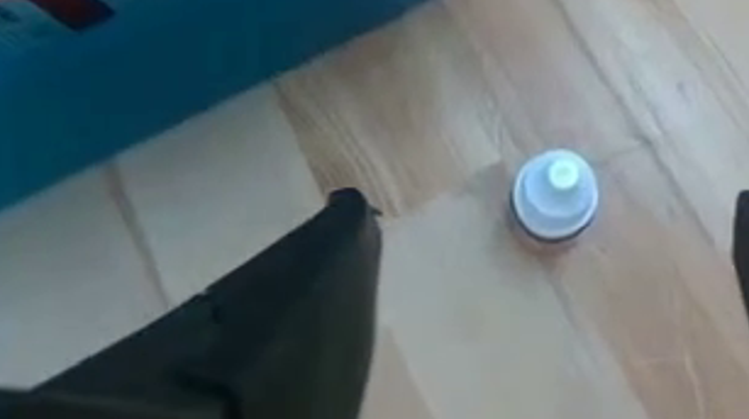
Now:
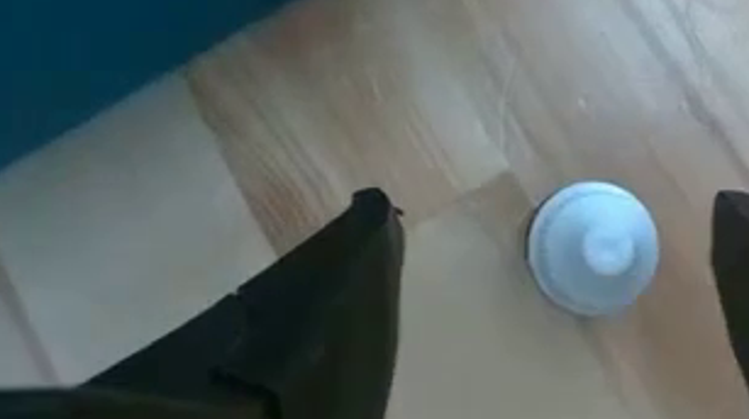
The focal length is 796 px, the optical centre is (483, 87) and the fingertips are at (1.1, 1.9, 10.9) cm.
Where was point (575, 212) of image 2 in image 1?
[546, 165]
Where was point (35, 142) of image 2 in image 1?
[166, 125]
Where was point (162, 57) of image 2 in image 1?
[263, 71]
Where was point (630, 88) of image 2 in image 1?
[588, 112]
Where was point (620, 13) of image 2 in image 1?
[584, 59]
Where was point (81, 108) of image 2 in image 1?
[208, 98]
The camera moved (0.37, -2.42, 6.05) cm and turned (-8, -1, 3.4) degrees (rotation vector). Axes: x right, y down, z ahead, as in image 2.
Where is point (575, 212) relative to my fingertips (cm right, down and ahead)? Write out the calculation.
In image 1: (546, 165)
Lens distortion: small
Without the rotation = (546, 165) rotated by (8, 1, -3.4) degrees = (561, 49)
Disparity in y = 49 − 212 = -163 px
Pixels from centre = 49 − 87 = -38 px
Depth = (focal length × move down − pixels from centre × move ahead) ÷ disparity = (796 × (-2.42) − (-38) × 6.05) ÷ (-163) = (-1926.32 − (-229.9)) ÷ (-163) = -1696.42 ÷ (-163) = 10.4 cm
Right of the camera = (x − centre x) × depth ÷ focal length = (575 − 483) × 10.4 ÷ 796 = 1.2 cm
Down from the camera = (y − centre y) × depth ÷ focal length = (212 − 87) × 10.4 ÷ 796 = 1.6 cm
From the fingertips = (right, down, depth) − fingertips = (1.2, 1.6, 10.4) − (1.1, 1.9, 10.9) = (0.1, -0.3, -0.5) cm
Between the fingers? yes
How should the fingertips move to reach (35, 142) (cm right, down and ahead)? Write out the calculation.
In image 1: (166, 125)
Lens distortion: small
Without the rotation = (166, 125) rotated by (8, 1, -3.4) degrees = (181, 32)
Disparity in x = 181 − 35 = 146 px
Pixels from centre = 181 − 483 = -302 px
Depth = (focal length × move right − pixels from centre × move ahead) ÷ disparity = (796 × 0.37 − (-302) × 6.05) ÷ 146 = (294.52 − (-1827.1)) ÷ 146 = 2121.62 ÷ 146 = 14.5 cm
Right of the camera = (x − centre x) × depth ÷ focal length = (35 − 483) × 14.5 ÷ 796 = -8.2 cm
Down from the camera = (y − centre y) × depth ÷ focal length = (142 − 87) × 14.5 ÷ 796 = 1.0 cm
From the fingertips = (right, down, depth) − fingertips = (-8.2, 1.0, 14.5) − (1.1, 1.9, 10.9) = (-9.3, -0.9, 3.6) cm
Between the fingers? no
